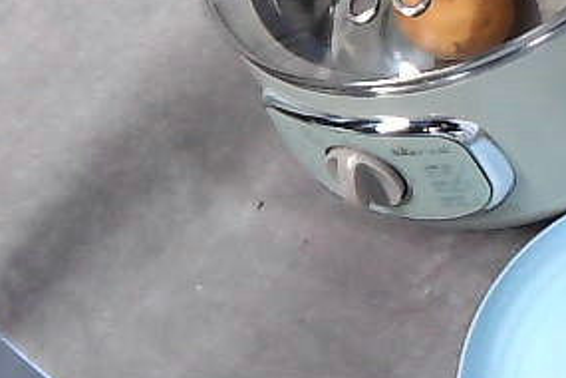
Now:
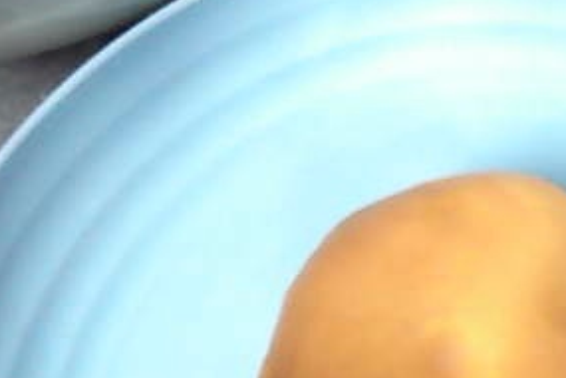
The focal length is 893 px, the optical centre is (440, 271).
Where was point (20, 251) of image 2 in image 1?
[514, 293]
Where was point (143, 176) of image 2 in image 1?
[561, 269]
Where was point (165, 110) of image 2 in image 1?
out of view
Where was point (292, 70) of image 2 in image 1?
out of view
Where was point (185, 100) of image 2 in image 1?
out of view
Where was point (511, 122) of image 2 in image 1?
out of view
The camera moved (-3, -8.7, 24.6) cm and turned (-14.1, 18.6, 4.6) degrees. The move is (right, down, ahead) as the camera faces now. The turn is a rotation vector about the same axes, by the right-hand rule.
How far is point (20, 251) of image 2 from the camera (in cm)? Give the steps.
Same point in image 1: (514, 293)
Lens distortion: small
With the camera's turn undone = (514, 293) rotated by (14.1, -18.6, -4.6) degrees = (209, 72)
Disparity in x = 209 - 20 = 189 px
Pixels from centre = 209 - 440 = -231 px
Depth = (focal length × move right - pixels from centre × move ahead) / disparity = (893 × (-3) - (-231) × 24.6) / 189 = (-2679 - (-5682.6)) / 189 = 3003.6 / 189 = 15.9 cm
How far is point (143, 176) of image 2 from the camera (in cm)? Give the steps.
Same point in image 1: (561, 269)
Lens distortion: small
With the camera's turn undone = (561, 269) rotated by (14.1, -18.6, -4.6) degrees = (256, 44)
Disparity in y = 44 - 176 = -132 px
Pixels from centre = 44 - 271 = -227 px
Depth = (focal length × move down - pixels from centre × move ahead) / disparity = (893 × (-8.7) - (-227) × 24.6) / (-132) = (-7769.1 - (-5584.2)) / (-132) = -2184.9 / (-132) = 16.6 cm
